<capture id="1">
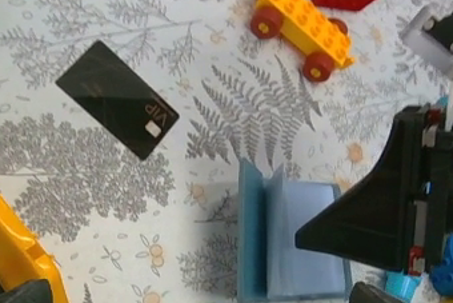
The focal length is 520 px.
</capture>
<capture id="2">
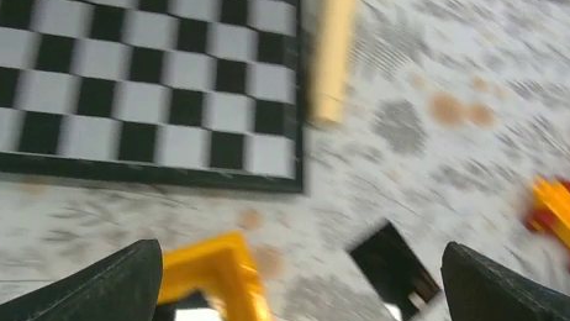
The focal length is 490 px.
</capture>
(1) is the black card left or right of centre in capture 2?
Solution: right
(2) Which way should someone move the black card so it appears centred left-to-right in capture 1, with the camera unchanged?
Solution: right
